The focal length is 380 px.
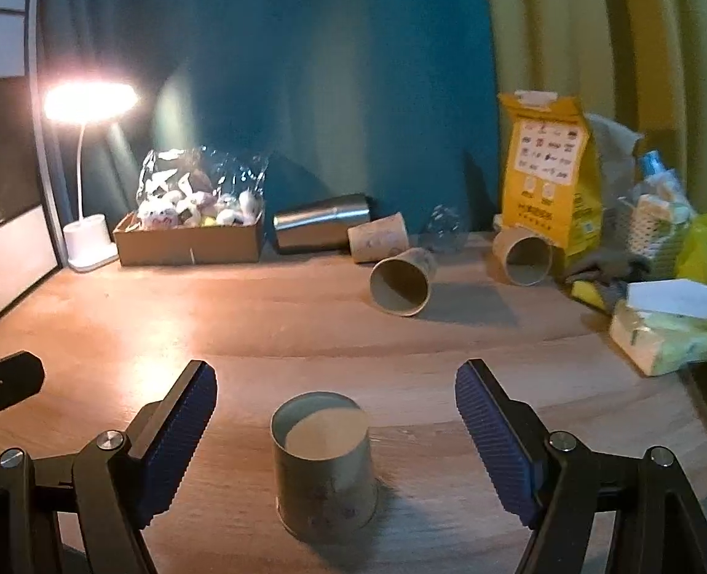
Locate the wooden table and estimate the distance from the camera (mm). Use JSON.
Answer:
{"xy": [249, 314], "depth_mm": 453}

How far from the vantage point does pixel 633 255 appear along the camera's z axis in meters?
0.370

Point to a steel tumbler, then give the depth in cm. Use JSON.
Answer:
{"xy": [321, 222], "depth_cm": 58.9}

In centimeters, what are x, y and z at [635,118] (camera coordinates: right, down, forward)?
(56.9, -32.0, 54.7)

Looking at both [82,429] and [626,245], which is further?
[626,245]

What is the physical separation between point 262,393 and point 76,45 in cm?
64.8

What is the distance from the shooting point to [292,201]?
2.231 feet

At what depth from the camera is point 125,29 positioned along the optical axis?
1.496 ft

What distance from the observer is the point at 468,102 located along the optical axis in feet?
1.950

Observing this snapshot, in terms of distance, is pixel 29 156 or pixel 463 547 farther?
pixel 29 156

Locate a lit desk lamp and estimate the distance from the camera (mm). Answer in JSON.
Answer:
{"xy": [90, 104], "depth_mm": 449}

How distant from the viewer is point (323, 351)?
0.388 meters

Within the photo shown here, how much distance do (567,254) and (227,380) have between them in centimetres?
45.9

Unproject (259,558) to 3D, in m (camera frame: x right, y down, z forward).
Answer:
(-0.056, 0.174, 0.190)

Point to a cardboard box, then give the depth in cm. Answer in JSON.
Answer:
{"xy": [191, 241], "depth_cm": 56.0}

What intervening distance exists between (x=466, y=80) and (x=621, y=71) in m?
0.340

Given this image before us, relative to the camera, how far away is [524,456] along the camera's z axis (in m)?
0.072

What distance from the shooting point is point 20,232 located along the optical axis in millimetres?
451

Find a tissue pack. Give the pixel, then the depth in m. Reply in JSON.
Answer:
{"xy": [660, 326], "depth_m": 0.293}

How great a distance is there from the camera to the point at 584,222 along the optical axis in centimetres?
46.3

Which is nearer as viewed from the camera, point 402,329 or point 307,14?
point 402,329

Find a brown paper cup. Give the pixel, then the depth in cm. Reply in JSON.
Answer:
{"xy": [326, 464], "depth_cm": 17.7}

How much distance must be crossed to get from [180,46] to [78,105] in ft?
0.650
